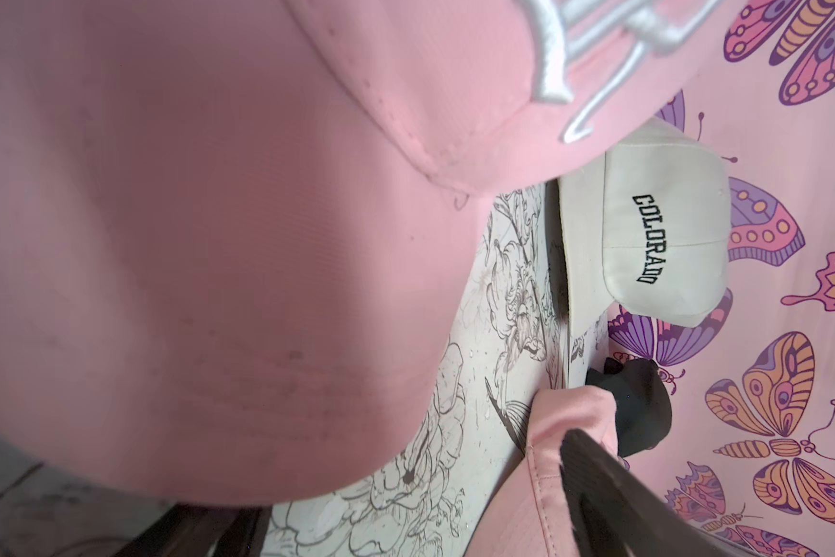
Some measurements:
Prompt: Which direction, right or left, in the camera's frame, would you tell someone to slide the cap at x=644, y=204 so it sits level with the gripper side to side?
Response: left

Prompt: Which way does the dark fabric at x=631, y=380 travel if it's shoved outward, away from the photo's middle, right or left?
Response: right

